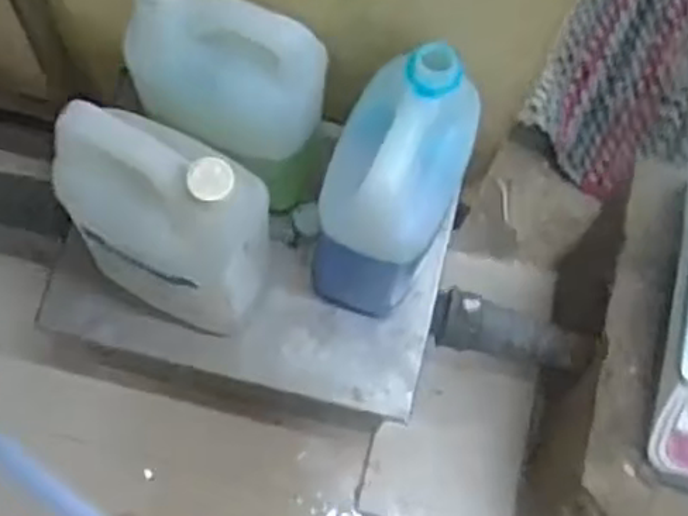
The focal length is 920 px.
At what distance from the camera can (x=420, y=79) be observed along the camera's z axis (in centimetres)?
81.1

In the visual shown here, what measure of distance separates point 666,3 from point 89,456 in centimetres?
108.6

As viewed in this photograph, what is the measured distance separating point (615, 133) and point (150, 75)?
0.799 meters

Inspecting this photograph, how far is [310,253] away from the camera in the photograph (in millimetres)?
1030

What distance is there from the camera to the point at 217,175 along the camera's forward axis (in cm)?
74.8

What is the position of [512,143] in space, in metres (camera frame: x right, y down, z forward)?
(0.248, -0.169, 1.363)

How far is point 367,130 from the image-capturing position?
2.747ft

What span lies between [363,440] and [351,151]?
517 millimetres

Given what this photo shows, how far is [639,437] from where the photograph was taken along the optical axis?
98.4cm

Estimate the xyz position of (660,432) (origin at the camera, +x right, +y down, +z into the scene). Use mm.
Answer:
(331, 182, 977)

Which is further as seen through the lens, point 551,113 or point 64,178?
point 551,113

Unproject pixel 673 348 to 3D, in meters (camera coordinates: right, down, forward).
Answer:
(0.343, 0.095, 0.972)

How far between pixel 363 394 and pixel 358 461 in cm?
24.3

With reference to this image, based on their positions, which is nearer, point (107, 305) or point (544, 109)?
point (107, 305)

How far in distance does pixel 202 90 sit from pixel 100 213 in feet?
0.491

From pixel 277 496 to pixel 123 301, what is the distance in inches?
14.03

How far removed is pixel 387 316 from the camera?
103.3 centimetres

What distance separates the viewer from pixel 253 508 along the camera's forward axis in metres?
1.198

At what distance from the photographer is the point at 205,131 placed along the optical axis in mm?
876

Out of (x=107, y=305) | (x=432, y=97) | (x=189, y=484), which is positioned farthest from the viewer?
(x=189, y=484)

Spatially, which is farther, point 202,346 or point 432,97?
point 202,346

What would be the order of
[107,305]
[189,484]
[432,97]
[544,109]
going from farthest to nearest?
1. [544,109]
2. [189,484]
3. [107,305]
4. [432,97]

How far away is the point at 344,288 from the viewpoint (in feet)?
3.210
